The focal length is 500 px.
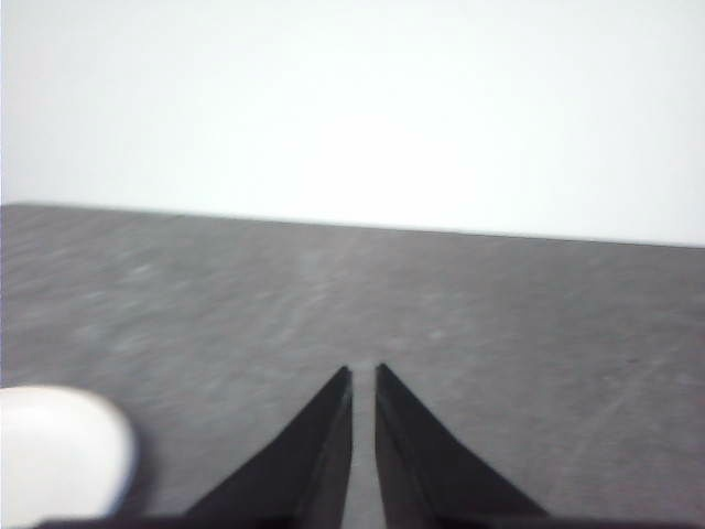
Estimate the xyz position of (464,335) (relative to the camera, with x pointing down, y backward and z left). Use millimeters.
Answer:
(77, -524, -109)

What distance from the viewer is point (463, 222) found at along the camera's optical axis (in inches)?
29.60

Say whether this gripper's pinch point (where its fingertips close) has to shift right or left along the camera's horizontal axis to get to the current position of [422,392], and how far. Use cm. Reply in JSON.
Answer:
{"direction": "right", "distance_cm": 5.4}

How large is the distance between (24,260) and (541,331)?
0.687 meters

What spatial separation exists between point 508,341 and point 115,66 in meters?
0.694

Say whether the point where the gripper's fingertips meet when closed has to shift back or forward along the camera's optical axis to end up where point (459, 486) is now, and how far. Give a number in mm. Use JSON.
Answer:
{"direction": "back", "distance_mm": 51}

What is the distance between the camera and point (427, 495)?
0.231 ft

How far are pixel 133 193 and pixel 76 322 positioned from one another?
36.5 centimetres

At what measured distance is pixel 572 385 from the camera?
1.486ft

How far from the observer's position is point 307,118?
730mm

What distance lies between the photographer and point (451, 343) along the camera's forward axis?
51.2cm

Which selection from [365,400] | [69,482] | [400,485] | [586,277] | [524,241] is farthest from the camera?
[524,241]

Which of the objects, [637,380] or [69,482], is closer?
[69,482]

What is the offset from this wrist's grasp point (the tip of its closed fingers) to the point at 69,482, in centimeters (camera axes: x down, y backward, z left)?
(12.3, -22.3, 20.4)

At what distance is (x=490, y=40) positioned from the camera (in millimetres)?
632

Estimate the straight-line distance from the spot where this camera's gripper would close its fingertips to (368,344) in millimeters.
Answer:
393

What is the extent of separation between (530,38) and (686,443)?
0.483 m

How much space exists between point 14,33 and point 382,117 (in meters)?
0.595

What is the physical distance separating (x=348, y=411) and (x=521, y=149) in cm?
64.8

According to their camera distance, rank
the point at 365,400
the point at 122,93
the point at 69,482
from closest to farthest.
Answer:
the point at 69,482 → the point at 365,400 → the point at 122,93

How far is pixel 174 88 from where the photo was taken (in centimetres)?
75.5

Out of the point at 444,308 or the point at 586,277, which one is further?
the point at 586,277

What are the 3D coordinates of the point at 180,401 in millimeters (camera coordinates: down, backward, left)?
(122, -440, 160)

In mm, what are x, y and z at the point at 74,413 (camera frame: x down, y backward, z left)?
(117, -387, 223)

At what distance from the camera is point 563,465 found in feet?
1.225

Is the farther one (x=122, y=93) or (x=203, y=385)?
(x=122, y=93)

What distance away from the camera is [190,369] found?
480 millimetres
